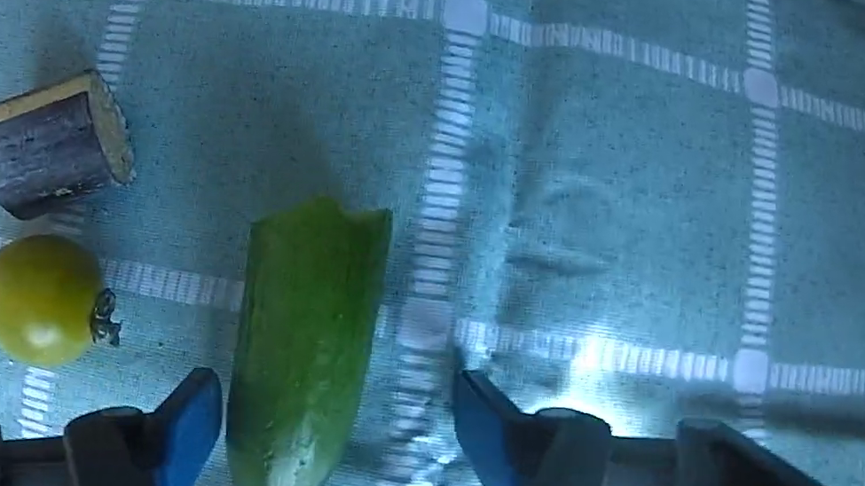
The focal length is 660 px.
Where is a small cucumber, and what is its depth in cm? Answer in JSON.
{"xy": [315, 269], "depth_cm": 14.8}
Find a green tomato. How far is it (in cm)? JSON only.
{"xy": [44, 304], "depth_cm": 15.1}
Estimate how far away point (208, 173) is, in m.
0.18
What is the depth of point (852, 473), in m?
0.15
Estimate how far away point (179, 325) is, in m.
0.17
